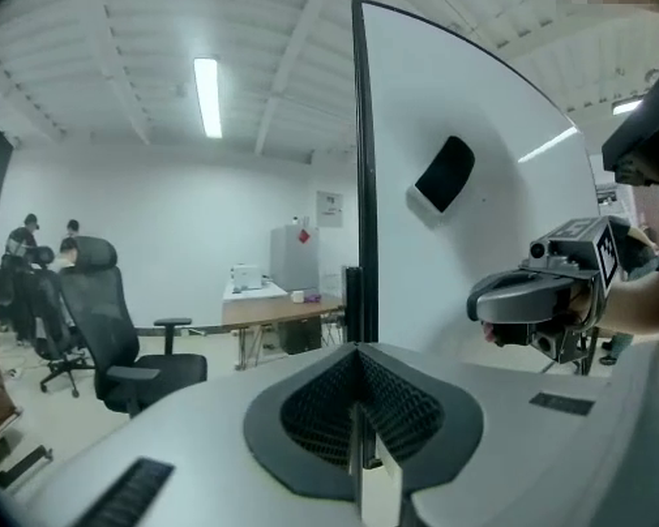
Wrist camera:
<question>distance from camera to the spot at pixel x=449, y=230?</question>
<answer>Its depth is about 0.26 meters.</answer>
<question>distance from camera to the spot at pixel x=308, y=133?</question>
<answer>Its depth is about 2.55 meters.</answer>
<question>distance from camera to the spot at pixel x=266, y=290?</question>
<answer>Its depth is about 2.12 meters.</answer>
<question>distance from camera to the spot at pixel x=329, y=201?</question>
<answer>Its depth is about 3.23 meters.</answer>
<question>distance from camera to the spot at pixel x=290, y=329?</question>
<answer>Its depth is about 2.17 meters.</answer>
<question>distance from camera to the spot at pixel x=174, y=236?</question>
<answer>Its depth is about 2.42 meters.</answer>
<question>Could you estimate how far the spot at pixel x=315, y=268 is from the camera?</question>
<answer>2.79 meters, roughly.</answer>
